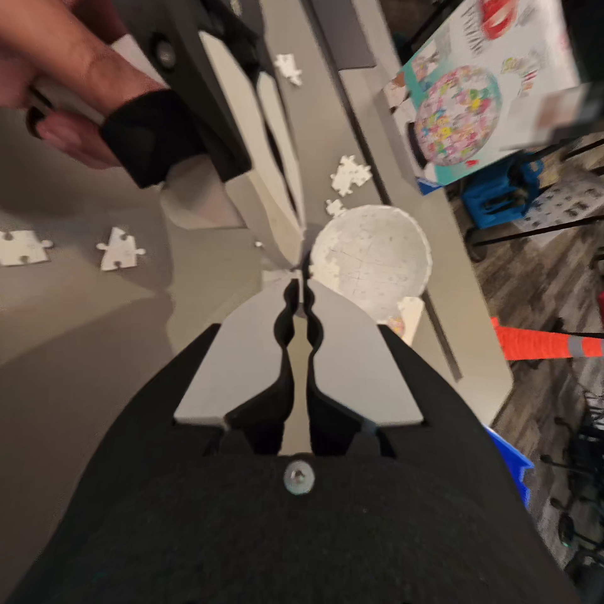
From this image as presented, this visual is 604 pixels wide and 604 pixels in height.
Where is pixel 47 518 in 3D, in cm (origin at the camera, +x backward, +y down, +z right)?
(-19.7, 16.8, -19.7)

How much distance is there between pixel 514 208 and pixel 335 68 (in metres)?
1.741

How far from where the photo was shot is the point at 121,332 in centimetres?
22.9

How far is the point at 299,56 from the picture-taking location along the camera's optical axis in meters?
0.350

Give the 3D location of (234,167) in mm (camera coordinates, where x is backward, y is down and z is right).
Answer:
(-97, -51, -26)

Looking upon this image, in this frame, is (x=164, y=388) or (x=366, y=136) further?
(x=366, y=136)

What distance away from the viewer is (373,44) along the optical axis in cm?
42.5

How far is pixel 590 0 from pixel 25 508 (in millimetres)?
1977

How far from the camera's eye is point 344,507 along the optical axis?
45 millimetres

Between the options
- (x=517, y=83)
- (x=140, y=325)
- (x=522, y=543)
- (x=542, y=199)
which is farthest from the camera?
(x=542, y=199)

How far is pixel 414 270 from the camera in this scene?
0.292 m

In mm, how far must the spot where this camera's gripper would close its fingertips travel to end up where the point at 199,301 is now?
161

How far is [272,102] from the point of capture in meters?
0.125

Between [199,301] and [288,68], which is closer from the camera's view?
[199,301]

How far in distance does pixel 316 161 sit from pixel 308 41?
0.175 meters

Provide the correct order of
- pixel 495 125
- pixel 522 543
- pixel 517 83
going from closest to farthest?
pixel 522 543 → pixel 517 83 → pixel 495 125

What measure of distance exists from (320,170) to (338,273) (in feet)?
0.484

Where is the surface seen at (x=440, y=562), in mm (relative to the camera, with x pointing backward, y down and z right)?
(-40, 41, 22)

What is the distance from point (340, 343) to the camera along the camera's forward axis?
8.6 centimetres

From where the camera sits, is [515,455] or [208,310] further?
[515,455]

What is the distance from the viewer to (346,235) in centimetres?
31.0

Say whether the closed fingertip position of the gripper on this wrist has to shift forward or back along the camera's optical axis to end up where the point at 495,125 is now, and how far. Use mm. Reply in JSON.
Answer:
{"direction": "forward", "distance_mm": 200}

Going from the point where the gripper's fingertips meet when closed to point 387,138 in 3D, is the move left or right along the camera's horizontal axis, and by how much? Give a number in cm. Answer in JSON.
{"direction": "right", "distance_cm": 14.5}

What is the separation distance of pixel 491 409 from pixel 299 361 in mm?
464

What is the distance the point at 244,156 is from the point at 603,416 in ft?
13.874

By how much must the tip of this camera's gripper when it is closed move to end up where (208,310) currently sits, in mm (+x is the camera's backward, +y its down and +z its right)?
(-124, 19, -99)

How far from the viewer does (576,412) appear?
2.432 meters
